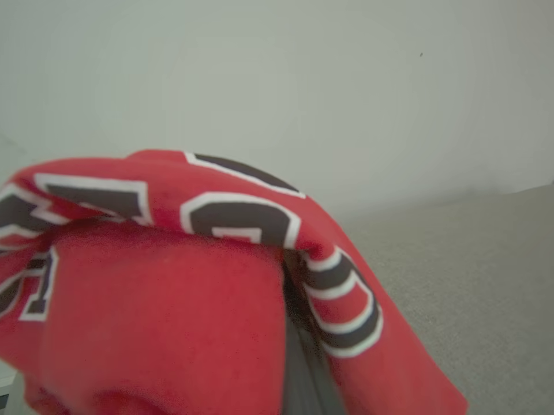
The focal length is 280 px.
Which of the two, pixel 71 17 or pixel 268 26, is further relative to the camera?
pixel 268 26

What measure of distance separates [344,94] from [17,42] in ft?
1.155

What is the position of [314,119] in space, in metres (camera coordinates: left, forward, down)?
(-0.049, 0.388, -0.118)

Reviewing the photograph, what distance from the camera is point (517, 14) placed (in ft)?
1.443

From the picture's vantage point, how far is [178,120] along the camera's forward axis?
0.317 m

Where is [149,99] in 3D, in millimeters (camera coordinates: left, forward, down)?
(135, 295, -114)

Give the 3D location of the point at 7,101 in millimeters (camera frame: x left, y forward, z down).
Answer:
(249, 242, -99)

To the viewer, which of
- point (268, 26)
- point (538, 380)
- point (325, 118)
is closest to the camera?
point (538, 380)

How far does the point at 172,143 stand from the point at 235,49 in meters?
0.123

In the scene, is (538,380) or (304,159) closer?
(538,380)

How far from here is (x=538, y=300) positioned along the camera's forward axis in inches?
9.45

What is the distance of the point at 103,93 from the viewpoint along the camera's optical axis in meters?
0.274

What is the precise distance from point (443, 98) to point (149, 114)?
434mm

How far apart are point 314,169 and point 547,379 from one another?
32.6cm

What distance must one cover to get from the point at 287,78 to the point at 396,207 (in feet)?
1.048

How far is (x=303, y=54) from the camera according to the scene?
343 mm

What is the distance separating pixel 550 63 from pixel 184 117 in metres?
0.651

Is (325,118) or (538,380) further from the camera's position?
(325,118)

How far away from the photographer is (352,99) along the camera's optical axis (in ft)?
1.306

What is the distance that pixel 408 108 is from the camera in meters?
0.444

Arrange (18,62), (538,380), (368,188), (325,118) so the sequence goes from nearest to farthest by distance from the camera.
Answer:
(538,380)
(18,62)
(325,118)
(368,188)

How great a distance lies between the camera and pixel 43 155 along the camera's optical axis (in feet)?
0.892

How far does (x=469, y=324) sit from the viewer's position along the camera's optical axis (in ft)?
0.703
